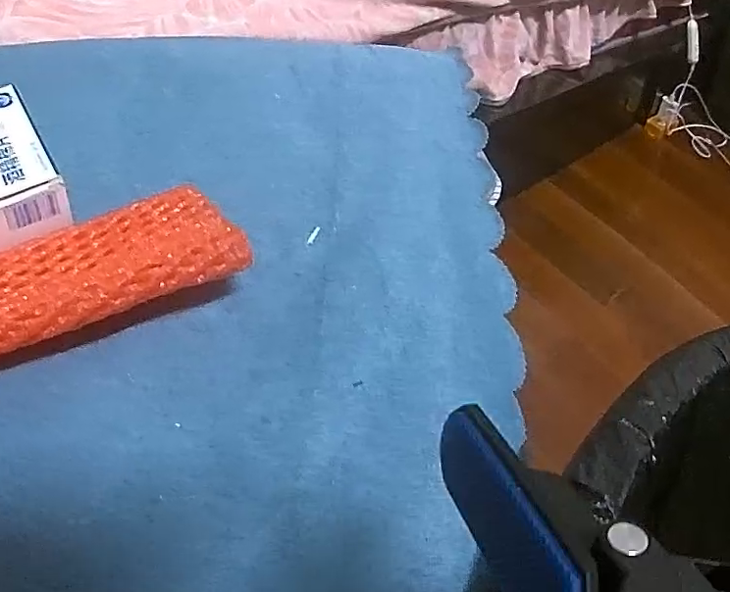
[INFO] point (599, 492) z-depth (m): 0.16
[INFO] nearer to lens (point (345, 448) / point (658, 187)): point (345, 448)
[INFO] depth at point (548, 466) (m): 0.77
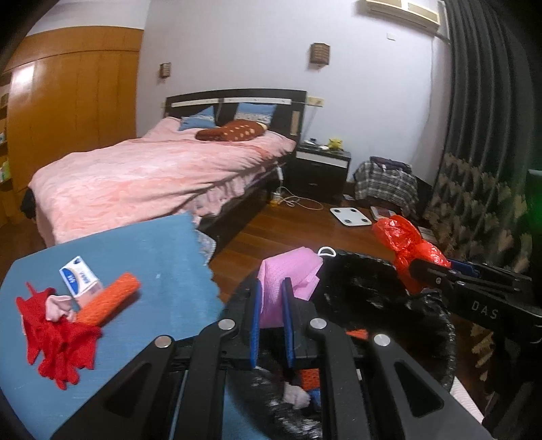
[INFO] point (330, 100) z-depth (m): 1.70
[INFO] nearer to lens (point (348, 131) / point (115, 113)): point (348, 131)
[INFO] depth at point (306, 94) (m): 1.73
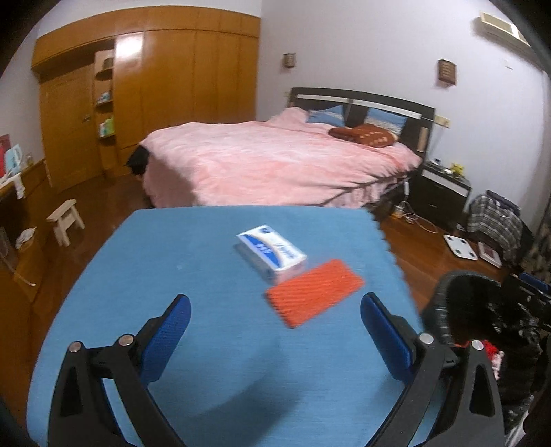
[INFO] point (289, 91) z-depth (m): 2.54
[INFO] nearer to lens (point (337, 368) / point (298, 287)): point (337, 368)
[INFO] depth at point (405, 194) (m): 1.45
